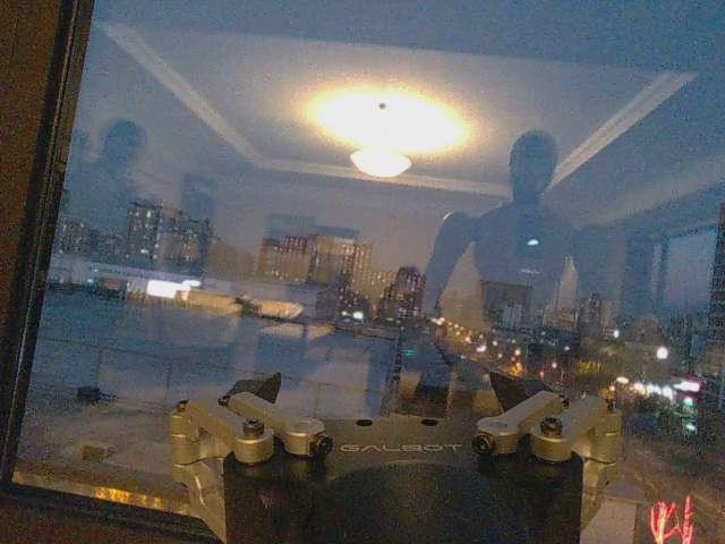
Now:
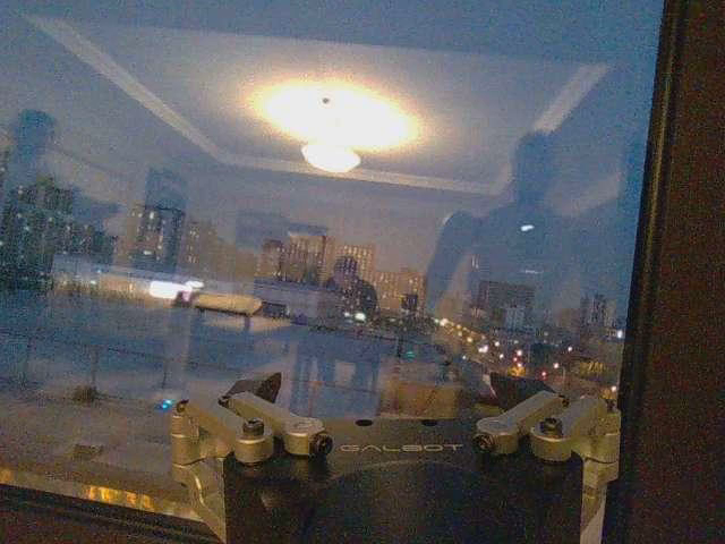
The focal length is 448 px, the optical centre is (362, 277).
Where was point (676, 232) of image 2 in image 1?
out of view
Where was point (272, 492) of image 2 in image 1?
on the gripper
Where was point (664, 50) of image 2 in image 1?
out of view
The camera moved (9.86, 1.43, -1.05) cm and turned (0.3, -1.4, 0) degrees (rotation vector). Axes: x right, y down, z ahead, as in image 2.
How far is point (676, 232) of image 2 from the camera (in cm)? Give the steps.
In image 1: out of view, so can't triangulate
Estimated depth ≈ 52.8 cm
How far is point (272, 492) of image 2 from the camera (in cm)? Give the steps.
In image 1: it moves with the camera, so can't triangulate
Estimated depth ≈ 11.8 cm
